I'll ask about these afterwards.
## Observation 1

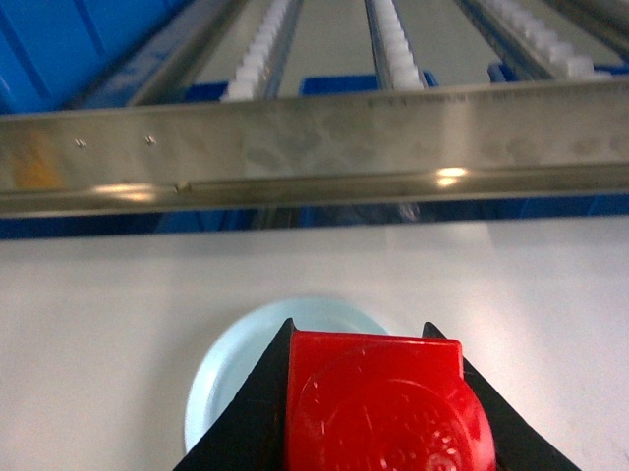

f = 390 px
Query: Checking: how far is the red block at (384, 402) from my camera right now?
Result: About 6.4 cm.
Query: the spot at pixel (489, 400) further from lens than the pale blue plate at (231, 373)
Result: No.
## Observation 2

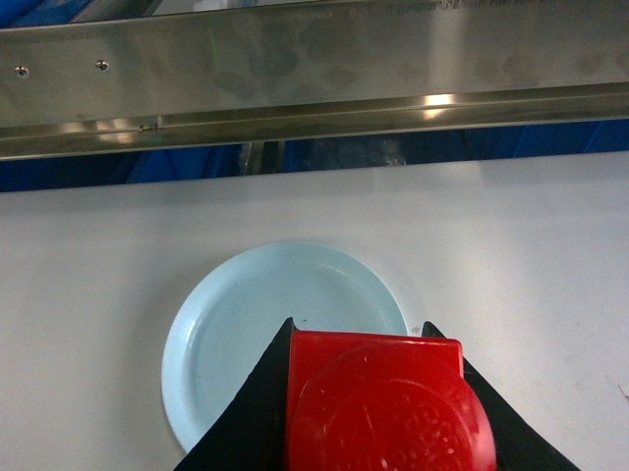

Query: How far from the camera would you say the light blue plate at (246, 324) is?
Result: About 32.0 cm.
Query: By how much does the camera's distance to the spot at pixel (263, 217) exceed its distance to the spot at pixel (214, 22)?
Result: About 14.0 cm.
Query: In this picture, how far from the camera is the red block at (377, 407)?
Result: About 6.3 cm.
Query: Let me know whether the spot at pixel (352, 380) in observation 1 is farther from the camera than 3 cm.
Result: Yes.
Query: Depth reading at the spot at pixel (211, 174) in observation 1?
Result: About 32.5 cm.
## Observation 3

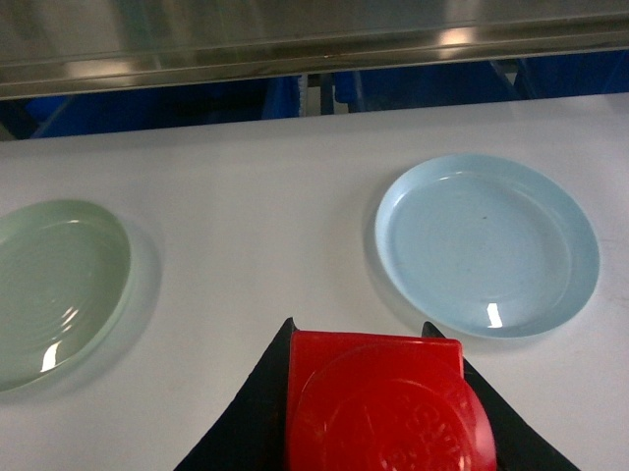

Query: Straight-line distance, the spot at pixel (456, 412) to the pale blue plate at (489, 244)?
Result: About 31.3 cm.
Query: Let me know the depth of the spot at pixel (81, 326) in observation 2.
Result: About 33.3 cm.
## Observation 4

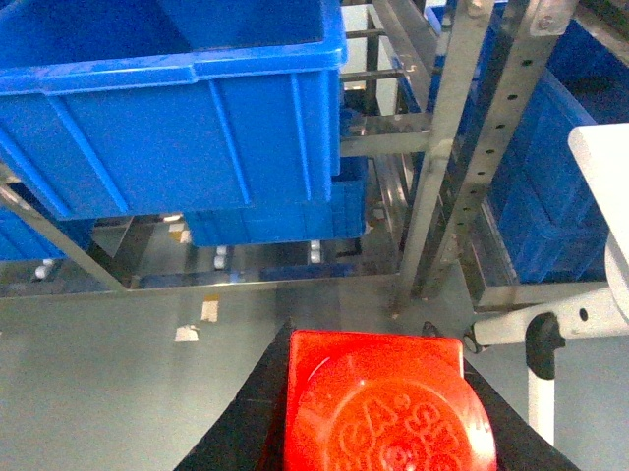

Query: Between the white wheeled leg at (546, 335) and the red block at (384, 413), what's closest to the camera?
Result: The red block.
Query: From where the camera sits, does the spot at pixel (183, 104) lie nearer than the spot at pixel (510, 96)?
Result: Yes.
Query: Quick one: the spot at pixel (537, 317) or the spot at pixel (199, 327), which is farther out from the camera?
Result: The spot at pixel (199, 327).
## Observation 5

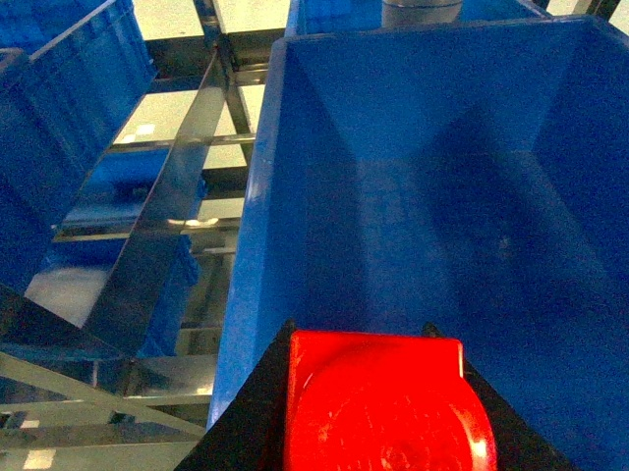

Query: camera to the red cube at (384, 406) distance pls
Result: About 6.3 cm.
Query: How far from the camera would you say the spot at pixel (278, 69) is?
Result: About 39.6 cm.
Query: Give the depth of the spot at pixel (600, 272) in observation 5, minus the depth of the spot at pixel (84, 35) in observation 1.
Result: 6.0 cm.
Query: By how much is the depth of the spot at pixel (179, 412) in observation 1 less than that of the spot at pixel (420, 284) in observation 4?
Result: 70.5 cm.
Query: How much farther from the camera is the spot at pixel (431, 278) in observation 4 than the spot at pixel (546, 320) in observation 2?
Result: 67.1 cm.
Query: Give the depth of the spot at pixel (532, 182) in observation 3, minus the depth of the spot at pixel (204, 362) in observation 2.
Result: 6.9 cm.
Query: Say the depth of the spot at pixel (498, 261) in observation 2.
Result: About 34.2 cm.
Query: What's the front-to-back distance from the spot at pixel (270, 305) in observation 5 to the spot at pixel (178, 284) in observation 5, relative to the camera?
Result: About 64.5 cm.
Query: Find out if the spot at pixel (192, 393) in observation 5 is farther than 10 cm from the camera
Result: Yes.
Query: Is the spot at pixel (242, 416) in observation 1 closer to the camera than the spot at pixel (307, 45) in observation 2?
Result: Yes.
